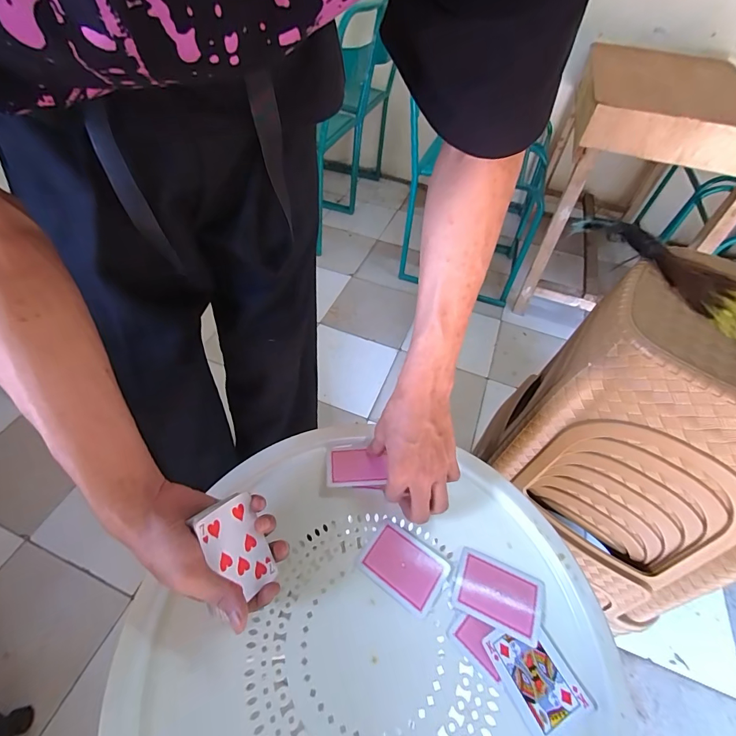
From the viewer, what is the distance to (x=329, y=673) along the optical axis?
0.363 m

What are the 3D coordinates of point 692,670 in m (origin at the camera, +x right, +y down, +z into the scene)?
(0.641, 0.596, 0.801)

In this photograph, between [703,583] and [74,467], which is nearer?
[74,467]

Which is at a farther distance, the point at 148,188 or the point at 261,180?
the point at 261,180

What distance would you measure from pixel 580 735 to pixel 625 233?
56.2 centimetres

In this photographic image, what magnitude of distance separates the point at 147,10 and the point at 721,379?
0.506m

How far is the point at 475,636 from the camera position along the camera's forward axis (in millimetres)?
387

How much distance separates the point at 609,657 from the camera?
370 mm

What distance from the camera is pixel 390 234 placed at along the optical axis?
190.0cm

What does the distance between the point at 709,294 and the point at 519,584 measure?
0.381 meters

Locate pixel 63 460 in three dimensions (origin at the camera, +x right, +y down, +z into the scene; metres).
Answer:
(-0.235, 0.070, 0.294)

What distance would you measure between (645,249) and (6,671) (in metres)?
1.240

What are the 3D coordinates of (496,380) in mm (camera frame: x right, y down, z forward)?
(413, 38, 1258)

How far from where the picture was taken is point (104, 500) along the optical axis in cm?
30.5

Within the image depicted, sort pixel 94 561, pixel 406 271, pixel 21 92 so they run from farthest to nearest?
pixel 406 271 > pixel 94 561 > pixel 21 92

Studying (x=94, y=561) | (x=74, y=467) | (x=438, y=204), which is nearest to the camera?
(x=74, y=467)

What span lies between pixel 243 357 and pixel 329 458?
0.761ft

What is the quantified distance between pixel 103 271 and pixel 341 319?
1.002 meters

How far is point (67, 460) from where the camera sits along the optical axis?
0.969 feet

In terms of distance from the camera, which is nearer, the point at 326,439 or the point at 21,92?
the point at 21,92

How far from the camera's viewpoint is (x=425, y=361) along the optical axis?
383mm

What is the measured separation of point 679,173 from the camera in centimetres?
148.9

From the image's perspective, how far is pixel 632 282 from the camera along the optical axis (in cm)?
47.2
